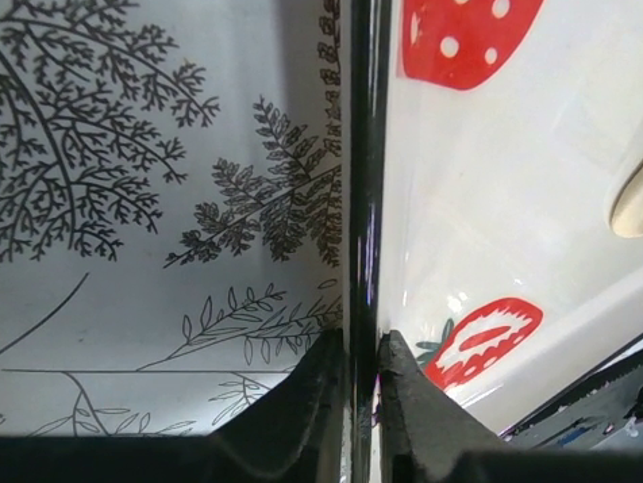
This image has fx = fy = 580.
Pick the farther one: the surface at (95, 410) or the surface at (211, 179). The surface at (95, 410)
how far away is the surface at (170, 42) from the camera in this shot Around 8.1 centimetres
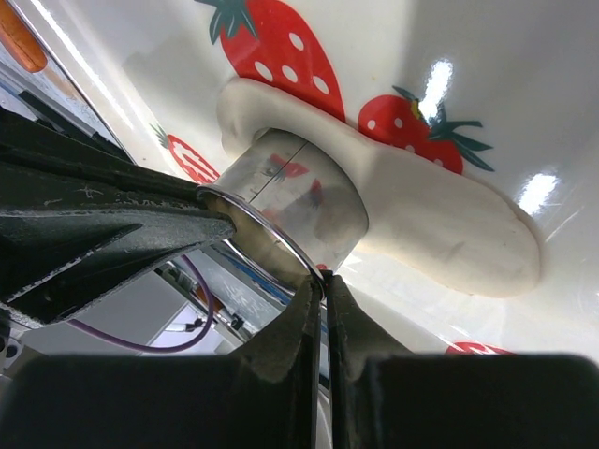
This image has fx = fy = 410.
Pick the farther one: the surface at (34, 79) or the surface at (477, 167). The surface at (34, 79)
how far away is the surface at (358, 218) from the camera in this shot Around 14.0 centimetres
